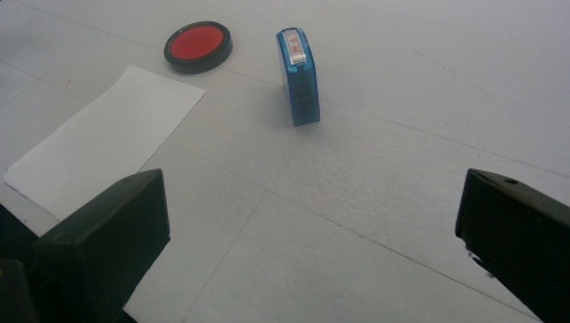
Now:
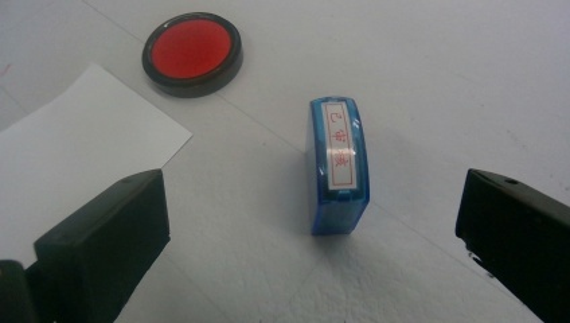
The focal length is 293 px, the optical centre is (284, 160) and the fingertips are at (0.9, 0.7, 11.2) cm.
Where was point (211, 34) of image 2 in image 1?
[209, 32]
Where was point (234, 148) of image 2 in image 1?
[235, 93]
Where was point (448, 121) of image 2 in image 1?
[374, 52]
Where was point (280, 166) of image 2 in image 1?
[267, 96]
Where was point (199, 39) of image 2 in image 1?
[202, 36]
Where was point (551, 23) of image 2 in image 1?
out of view
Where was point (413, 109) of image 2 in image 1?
[350, 49]
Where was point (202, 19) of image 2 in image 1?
[202, 25]
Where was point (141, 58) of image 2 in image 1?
[163, 53]
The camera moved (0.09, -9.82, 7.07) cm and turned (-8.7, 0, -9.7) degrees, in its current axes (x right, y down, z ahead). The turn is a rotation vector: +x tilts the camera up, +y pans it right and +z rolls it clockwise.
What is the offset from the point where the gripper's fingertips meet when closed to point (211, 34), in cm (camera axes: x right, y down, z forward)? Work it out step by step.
Match in image 1: (209, 32)
Lens distortion: small
Without the rotation = (209, 32) rotated by (8.7, 0, 9.7) degrees = (231, -37)
Parallax in y = -37 - 34 = -71 px
Pixels from centre = -37 - 160 = -197 px
Depth = (focal length · move down - pixels from centre · move ahead) / parallax = (293 · (-9.82) - (-197) · 7.07) / (-71) = (-2877.26 - (-1392.79)) / (-71) = -1484.47 / (-71) = 20.9 cm
Right of the camera = (x - centre x) · depth / focal length = (211 - 284) · 20.9 / 293 = -5.2 cm
Down from the camera = (y - centre y) · depth / focal length = (34 - 160) · 20.9 / 293 = -9.0 cm
From the fingertips = (right, down, depth) - fingertips = (-5.2, -9.0, 20.9) - (0.9, 0.7, 11.2) = (-6.1, -9.7, 9.7) cm
Would closing now pinch that exact spot? no
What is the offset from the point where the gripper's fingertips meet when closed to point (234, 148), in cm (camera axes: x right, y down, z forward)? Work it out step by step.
Match in image 1: (235, 93)
Lens distortion: small
Without the rotation = (235, 93) rotated by (8.7, 0, 9.7) degrees = (249, 36)
Parallax in y = 36 - 148 = -112 px
Pixels from centre = 36 - 160 = -124 px
Depth = (focal length · move down - pixels from centre · move ahead) / parallax = (293 · (-9.82) - (-124) · 7.07) / (-112) = (-2877.26 - (-876.68)) / (-112) = -2000.58 / (-112) = 17.9 cm
Right of the camera = (x - centre x) · depth / focal length = (234 - 284) · 17.9 / 293 = -3.1 cm
Down from the camera = (y - centre y) · depth / focal length = (148 - 160) · 17.9 / 293 = -0.7 cm
From the fingertips = (right, down, depth) - fingertips = (-3.1, -0.7, 17.9) - (0.9, 0.7, 11.2) = (-4.0, -1.4, 6.7) cm
Would closing now pinch that exact spot? no
